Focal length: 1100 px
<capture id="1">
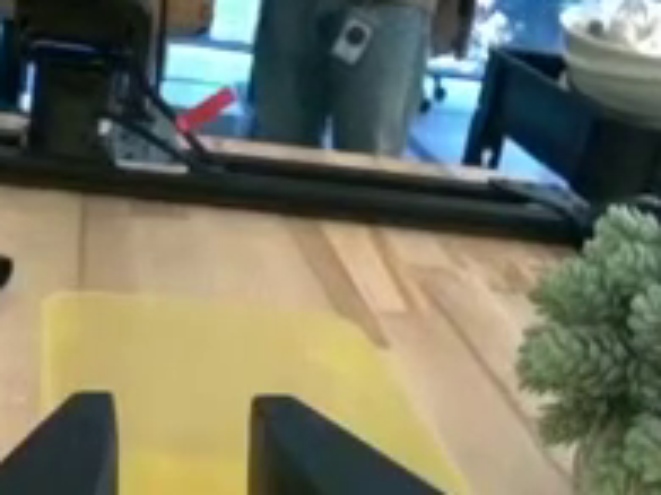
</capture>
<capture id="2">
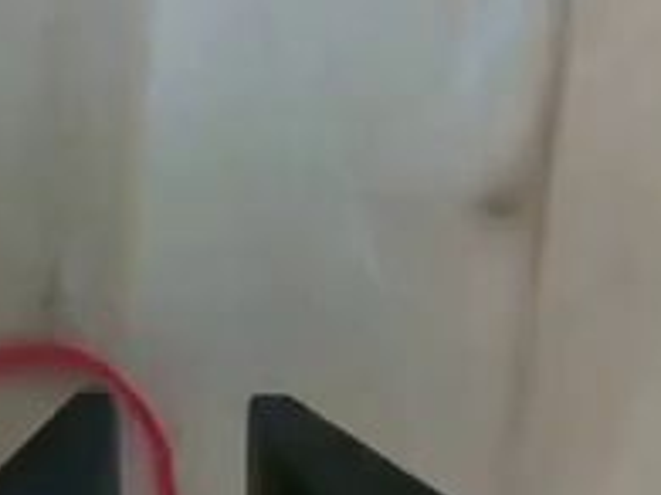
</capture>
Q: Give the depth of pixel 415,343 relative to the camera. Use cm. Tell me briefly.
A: Close to 12.4 cm.
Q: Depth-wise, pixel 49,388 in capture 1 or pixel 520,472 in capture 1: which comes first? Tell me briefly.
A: Looks like pixel 49,388 in capture 1.
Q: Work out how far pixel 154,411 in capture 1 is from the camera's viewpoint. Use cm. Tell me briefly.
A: 44.0 cm or so.
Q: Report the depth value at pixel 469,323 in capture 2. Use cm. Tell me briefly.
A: Pixel 469,323 in capture 2 sits about 12.6 cm away.
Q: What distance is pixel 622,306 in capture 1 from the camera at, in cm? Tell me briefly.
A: It's 41.0 cm away.
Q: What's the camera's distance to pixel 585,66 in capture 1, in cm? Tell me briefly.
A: I'd say 140.4 cm.
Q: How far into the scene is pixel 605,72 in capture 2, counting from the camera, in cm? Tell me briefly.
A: Pixel 605,72 in capture 2 sits about 13.0 cm away.
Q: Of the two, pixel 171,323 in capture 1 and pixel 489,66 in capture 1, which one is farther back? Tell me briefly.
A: Pixel 489,66 in capture 1, it's more distant.
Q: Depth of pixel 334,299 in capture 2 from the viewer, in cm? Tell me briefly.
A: 12.2 cm from the camera.
